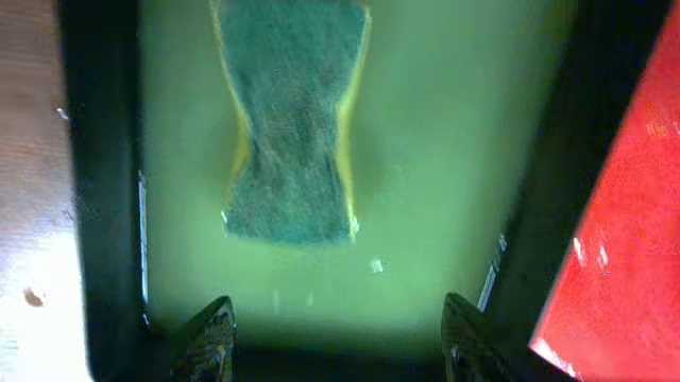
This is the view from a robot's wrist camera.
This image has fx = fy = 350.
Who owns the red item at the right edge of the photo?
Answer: The photo doesn't show who owns the red item, so I can't tell.
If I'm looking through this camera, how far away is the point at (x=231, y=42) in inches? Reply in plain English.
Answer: The distance from the camera to the point at (x=231, y=42) comes out to 4.7 inches.
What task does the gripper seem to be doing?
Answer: It seems to be reaching into a dark-rimmed container, perhaps to pick up or put down the item in it.
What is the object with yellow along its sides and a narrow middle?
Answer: It looks like a kitchen sponge with a green scouring side.
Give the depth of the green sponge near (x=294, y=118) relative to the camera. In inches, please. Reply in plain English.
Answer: The green sponge near (x=294, y=118) has a depth from the camera of 5.1 inches.
